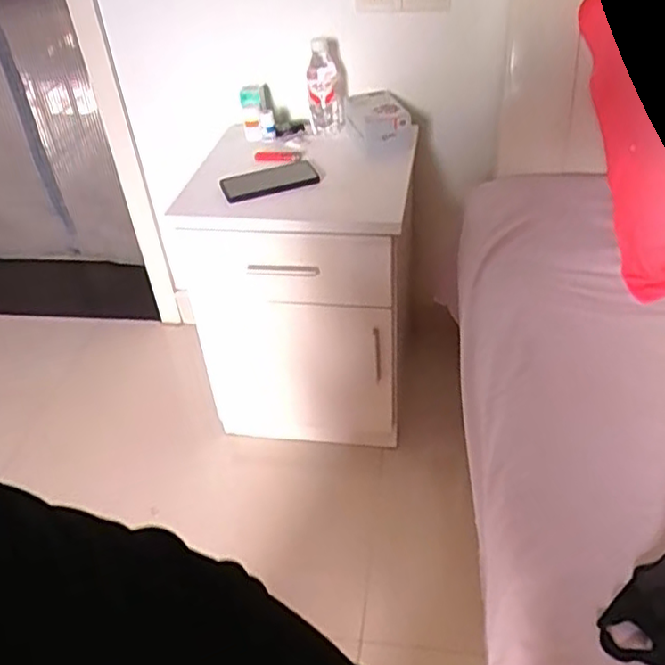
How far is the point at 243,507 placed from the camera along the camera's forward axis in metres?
1.416

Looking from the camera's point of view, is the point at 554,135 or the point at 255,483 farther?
the point at 255,483

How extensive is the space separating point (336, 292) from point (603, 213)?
1.459 ft

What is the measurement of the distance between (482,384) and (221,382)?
68.8 centimetres

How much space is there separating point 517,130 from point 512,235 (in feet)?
0.762

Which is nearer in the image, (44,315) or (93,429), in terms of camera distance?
(93,429)

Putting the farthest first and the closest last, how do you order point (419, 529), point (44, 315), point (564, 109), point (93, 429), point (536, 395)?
point (44, 315)
point (93, 429)
point (419, 529)
point (564, 109)
point (536, 395)

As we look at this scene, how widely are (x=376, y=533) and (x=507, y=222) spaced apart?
2.124 ft

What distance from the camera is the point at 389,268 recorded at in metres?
1.082

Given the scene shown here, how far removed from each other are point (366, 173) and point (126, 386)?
812 millimetres

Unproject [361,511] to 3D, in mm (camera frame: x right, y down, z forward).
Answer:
(58, 359, 1321)

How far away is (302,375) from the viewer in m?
1.292

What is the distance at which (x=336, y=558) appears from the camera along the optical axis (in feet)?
4.146

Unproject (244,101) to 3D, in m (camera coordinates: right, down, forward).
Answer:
(-0.171, -0.450, 1.281)

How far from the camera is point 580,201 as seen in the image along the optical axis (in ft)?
3.473

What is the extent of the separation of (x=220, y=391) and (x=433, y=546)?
0.550 m

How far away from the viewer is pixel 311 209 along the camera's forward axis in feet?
3.597

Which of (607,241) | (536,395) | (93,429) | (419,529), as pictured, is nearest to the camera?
(536,395)

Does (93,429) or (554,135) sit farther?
(93,429)

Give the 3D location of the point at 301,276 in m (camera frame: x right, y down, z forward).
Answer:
(-0.051, -0.093, 1.101)

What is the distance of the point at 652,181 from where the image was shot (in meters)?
0.945

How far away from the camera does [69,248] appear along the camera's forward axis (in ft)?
5.997

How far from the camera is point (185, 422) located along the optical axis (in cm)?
149.5
